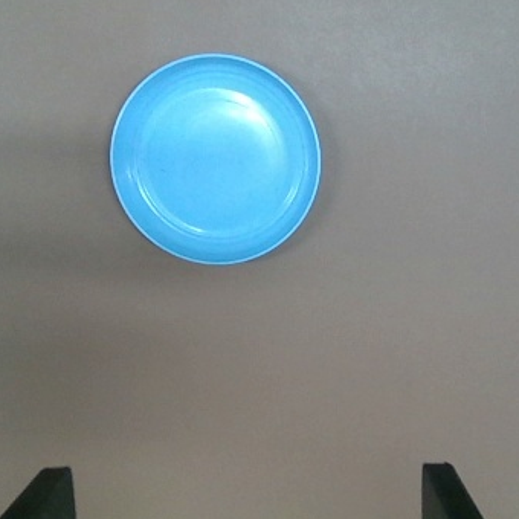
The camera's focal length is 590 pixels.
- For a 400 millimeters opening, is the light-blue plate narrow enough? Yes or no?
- yes
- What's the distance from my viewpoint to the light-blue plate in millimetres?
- 564 millimeters
